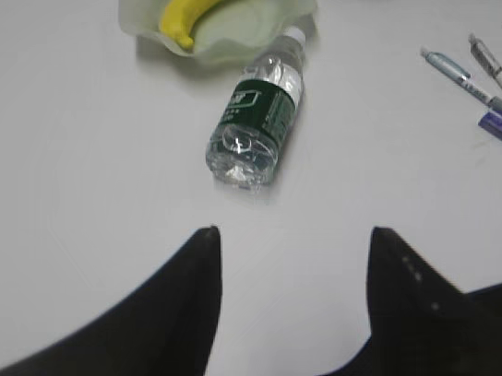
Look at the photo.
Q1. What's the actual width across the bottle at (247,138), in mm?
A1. Approximately 60 millimetres

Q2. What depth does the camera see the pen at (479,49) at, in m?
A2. Approximately 0.490 metres

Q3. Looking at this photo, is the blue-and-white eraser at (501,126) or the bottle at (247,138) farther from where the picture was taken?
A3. The blue-and-white eraser

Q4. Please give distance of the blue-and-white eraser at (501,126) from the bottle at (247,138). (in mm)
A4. Approximately 240 millimetres

